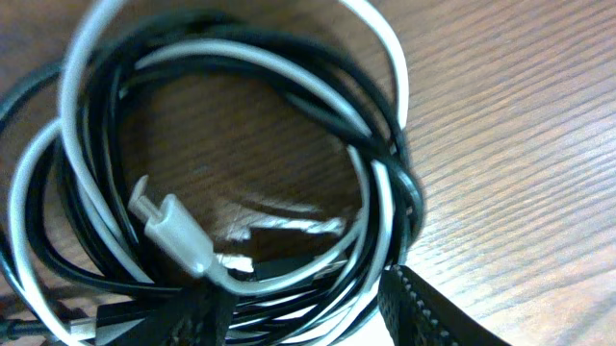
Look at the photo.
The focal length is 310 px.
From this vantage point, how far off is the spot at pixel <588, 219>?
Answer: 0.139m, roughly.
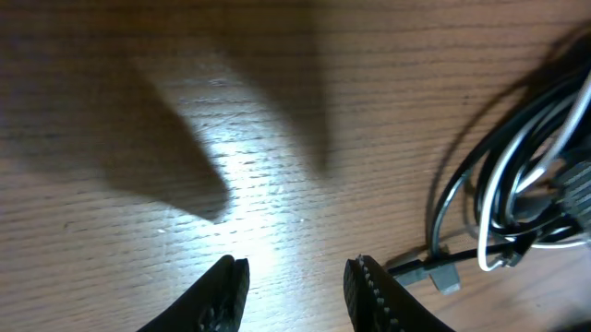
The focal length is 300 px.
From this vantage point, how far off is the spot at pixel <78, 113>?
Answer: 0.073m, roughly.
